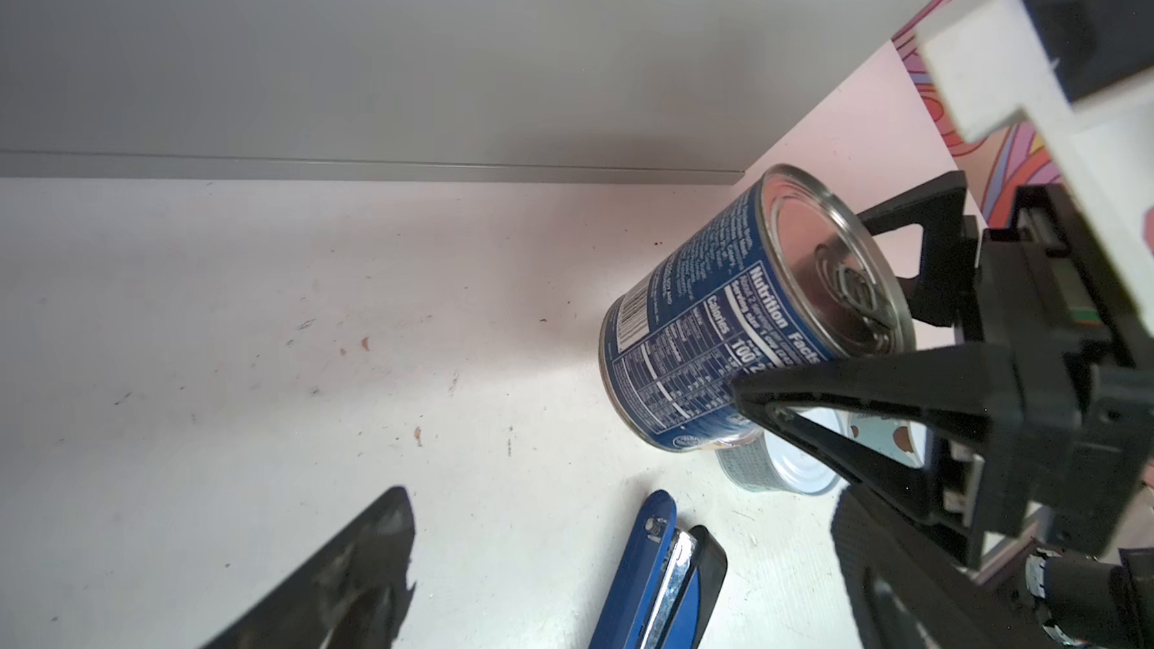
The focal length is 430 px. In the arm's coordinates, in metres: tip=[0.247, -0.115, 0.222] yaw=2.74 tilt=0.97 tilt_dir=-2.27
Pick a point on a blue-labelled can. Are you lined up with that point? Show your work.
Blue-labelled can: pixel (777, 291)
Spot straight below the gripper: (484, 498)
Error right in the picture ≈ 0.055 m
Error up in the picture ≈ 0.057 m
Picture right, in the arm's axes = (cos(yaw), sin(yaw)) = (cos(2.74), sin(2.74)) = (-0.920, 0.391)
Picture up, in the arm's axes = (-sin(yaw), cos(yaw)) = (-0.391, -0.920)
Move = error right * picture right + error up * picture up = 0.055 * (-0.920, 0.391) + 0.057 * (-0.391, -0.920) = (-0.073, -0.031) m
Target = tip + move = (0.247, -0.115) + (-0.073, -0.031) = (0.174, -0.146) m
Length of the move = sqrt((-0.073)^2 + (-0.031)^2) = 0.079 m
Lined up (within 0.02 m)? 0.079 >= 0.02, so no
